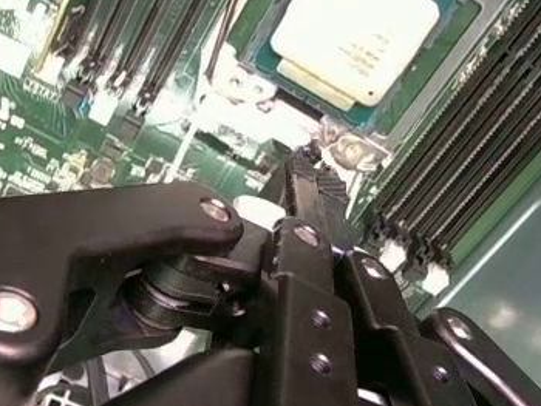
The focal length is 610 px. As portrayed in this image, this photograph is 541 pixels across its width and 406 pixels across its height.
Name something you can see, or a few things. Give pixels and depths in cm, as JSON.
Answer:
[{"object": "silver-grey square cpu", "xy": [360, 23], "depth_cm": 19.4}]

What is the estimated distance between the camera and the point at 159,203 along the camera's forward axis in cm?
10.6

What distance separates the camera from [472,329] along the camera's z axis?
4.91 inches

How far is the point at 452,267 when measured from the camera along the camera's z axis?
0.24m

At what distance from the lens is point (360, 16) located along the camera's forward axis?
19.3 cm

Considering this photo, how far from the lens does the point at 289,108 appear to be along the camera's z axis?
210mm

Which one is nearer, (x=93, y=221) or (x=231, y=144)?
(x=93, y=221)

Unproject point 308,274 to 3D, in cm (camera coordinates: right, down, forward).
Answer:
(0.7, 1.3, 11.0)

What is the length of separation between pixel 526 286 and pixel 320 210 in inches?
4.01

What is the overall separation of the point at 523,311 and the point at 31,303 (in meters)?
0.18

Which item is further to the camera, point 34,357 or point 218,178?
point 218,178

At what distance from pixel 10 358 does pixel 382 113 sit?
17.2 centimetres

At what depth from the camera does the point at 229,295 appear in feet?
0.37

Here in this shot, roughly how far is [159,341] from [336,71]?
0.12m

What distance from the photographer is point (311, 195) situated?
15.1 cm

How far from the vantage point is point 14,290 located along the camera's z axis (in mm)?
71

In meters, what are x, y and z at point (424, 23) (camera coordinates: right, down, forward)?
(0.048, -0.056, 0.195)

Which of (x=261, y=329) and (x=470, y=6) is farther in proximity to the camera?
(x=470, y=6)
